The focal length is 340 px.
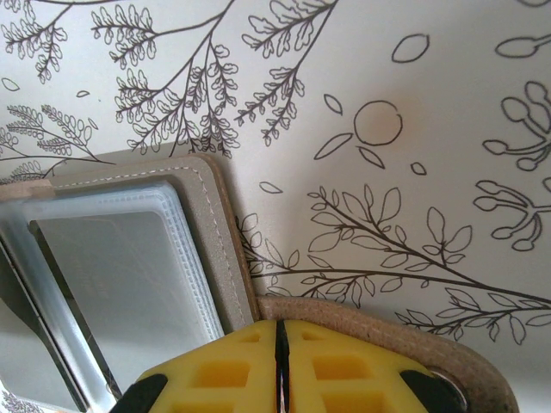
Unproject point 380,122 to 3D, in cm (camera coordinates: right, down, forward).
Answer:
(2.0, -1.6, 6.5)

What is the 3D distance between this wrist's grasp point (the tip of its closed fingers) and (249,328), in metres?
0.014

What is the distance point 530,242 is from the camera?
0.062 metres

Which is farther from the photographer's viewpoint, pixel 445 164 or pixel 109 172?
pixel 109 172

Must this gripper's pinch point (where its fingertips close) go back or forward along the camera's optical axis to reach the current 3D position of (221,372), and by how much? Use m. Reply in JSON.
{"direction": "back", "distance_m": 0.022}

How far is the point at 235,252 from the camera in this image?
0.085 m

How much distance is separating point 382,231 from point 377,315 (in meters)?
0.023

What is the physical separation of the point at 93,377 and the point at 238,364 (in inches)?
3.45

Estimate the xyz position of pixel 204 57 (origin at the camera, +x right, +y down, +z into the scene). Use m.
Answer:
(-0.016, -0.033, 0.073)

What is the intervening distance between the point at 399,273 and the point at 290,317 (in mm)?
31

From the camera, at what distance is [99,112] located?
0.296ft

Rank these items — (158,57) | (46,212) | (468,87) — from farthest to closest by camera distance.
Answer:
(46,212) > (158,57) > (468,87)

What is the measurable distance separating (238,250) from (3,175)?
96 mm

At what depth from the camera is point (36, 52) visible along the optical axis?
9.1 centimetres

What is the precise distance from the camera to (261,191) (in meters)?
0.080

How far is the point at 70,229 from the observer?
96mm

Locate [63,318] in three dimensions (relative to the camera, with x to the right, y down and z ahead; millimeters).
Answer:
(-75, 39, 117)

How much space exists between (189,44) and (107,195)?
0.142ft

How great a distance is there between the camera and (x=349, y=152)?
6.9 cm

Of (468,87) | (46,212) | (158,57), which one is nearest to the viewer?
(468,87)

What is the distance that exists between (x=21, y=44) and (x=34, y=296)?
0.081 metres

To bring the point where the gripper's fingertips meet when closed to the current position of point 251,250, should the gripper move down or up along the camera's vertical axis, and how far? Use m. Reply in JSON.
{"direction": "up", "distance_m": 0.024}

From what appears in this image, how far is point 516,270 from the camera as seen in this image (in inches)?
2.55

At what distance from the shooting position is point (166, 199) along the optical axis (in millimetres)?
80

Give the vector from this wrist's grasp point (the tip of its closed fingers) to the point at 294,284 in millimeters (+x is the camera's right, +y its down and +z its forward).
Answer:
(3, -15, -6)

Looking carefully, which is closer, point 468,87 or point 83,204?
point 468,87
